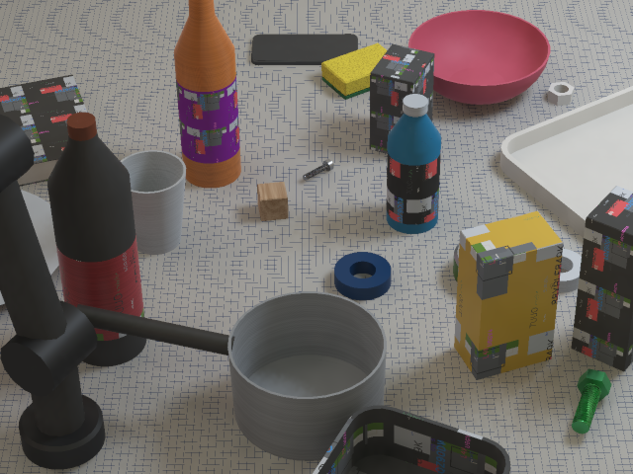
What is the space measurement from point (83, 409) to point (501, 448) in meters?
0.446

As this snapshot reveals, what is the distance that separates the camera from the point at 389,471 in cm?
173.6

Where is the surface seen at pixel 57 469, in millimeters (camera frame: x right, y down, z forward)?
(-274, 247, 1743)

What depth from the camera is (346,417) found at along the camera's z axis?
1.725 metres

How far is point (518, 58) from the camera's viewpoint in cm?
232.5

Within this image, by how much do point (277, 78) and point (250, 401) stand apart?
72.1 cm

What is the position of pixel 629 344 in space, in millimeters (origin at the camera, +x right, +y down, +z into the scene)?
(348, 119, 1830)

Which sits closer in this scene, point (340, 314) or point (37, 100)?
point (340, 314)

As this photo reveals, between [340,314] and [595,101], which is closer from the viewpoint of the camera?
[340,314]

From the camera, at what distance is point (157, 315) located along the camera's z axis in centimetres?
193.9

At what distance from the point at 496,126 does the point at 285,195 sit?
0.343m

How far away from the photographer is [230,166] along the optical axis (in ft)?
6.965

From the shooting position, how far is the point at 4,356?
1.678m

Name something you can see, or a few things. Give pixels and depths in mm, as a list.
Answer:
- bottle (96, 235): 1752 mm
- sponge (352, 70): 2290 mm

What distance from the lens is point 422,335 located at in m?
1.906

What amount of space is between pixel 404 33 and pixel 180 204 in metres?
0.578

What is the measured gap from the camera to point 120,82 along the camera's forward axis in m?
2.328

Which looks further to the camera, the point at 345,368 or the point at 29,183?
the point at 29,183
